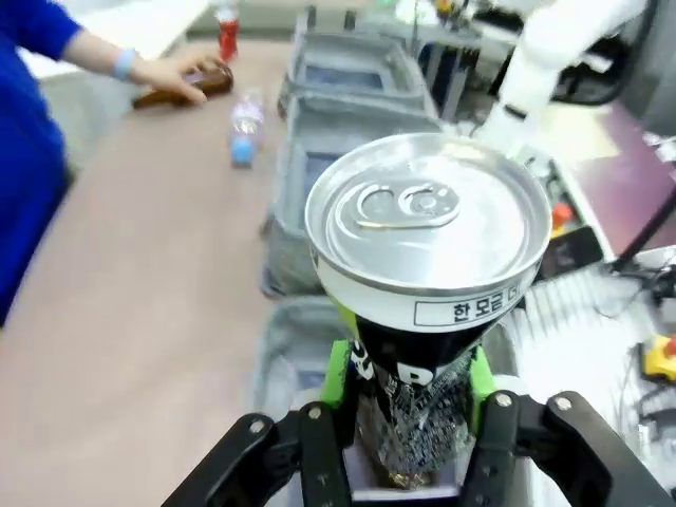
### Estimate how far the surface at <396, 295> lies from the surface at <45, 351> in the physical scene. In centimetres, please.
The distance is about 40.4 centimetres.

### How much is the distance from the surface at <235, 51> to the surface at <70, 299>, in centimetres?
They're about 65.0 centimetres apart.

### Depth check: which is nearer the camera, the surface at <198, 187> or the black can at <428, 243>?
The black can at <428, 243> is nearer the lens.

